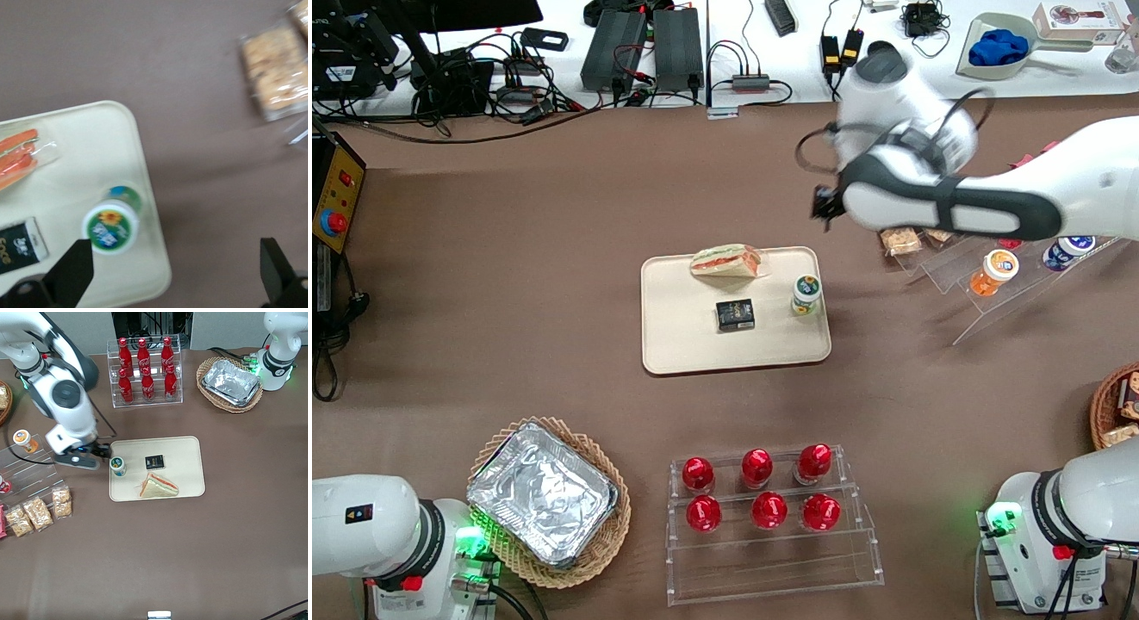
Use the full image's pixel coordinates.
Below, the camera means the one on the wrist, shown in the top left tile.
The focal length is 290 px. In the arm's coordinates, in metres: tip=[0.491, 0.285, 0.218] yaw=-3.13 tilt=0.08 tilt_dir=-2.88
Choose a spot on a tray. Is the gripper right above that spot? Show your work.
Tray: at (81, 165)
Spot straight below the gripper: (177, 165)
Error right in the picture ≈ -0.120 m
Error up in the picture ≈ 0.005 m
Picture right, in the arm's axes = (cos(yaw), sin(yaw)) = (cos(-3.13), sin(-3.13)) = (-1.000, -0.012)
Picture up, in the arm's axes = (-sin(yaw), cos(yaw)) = (0.012, -1.000)
Move = error right * picture right + error up * picture up = -0.120 * (-1.000, -0.012) + 0.005 * (0.012, -1.000) = (0.120, -0.004) m
Target = tip + move = (0.491, 0.285) + (0.120, -0.004) = (0.611, 0.281) m
Distance to move = sqrt(0.120^2 + (-0.004)^2) = 0.120 m
Lined up (within 0.02 m)? 0.120 >= 0.02, so no
